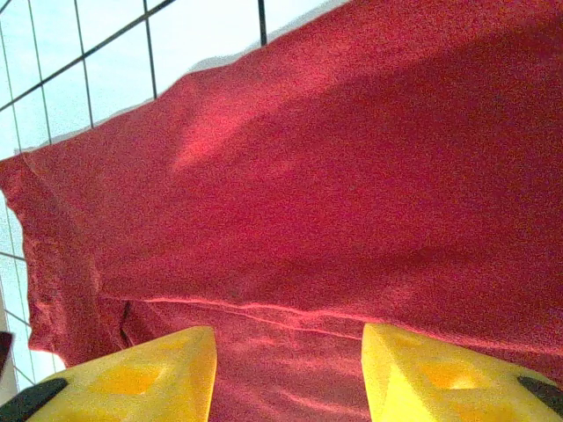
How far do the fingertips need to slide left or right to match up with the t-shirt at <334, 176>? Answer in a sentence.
It's 0.8 in right.
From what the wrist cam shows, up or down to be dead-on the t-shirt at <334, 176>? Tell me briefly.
Should be up.
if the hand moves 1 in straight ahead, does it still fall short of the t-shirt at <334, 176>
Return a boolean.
true
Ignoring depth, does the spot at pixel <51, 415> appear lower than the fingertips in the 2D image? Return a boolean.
True.
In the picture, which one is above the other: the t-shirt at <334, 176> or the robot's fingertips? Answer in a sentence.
The t-shirt at <334, 176> appears above the robot's fingertips in the picture.
